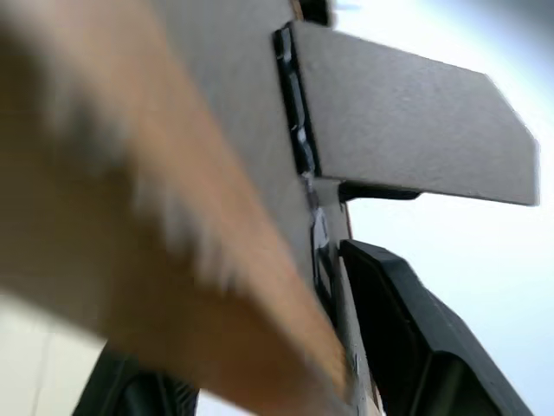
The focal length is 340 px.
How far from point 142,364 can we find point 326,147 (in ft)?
0.186

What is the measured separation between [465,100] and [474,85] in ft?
0.036

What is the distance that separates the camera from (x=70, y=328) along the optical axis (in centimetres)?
5.1

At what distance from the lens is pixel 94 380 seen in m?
0.061

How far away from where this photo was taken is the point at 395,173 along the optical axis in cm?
8.4

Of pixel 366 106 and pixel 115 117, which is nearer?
pixel 115 117

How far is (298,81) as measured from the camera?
82mm

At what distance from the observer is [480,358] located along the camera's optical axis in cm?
5.9

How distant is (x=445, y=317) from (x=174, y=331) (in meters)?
0.049

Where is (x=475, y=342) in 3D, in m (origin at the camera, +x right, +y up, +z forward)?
(0.037, -0.025, 0.062)

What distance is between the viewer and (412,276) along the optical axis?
0.238 ft

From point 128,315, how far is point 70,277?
0.035ft

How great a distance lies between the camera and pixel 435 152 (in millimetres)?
91

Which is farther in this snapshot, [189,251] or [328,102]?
[328,102]

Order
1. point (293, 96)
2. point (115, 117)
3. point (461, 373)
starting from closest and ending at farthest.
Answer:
1. point (115, 117)
2. point (461, 373)
3. point (293, 96)

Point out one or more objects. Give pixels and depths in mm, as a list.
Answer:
- prop [398, 121]: 90 mm

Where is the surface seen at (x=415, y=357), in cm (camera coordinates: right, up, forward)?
(2.6, -2.7, 6.1)

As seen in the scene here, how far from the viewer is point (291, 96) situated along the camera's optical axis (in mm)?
81
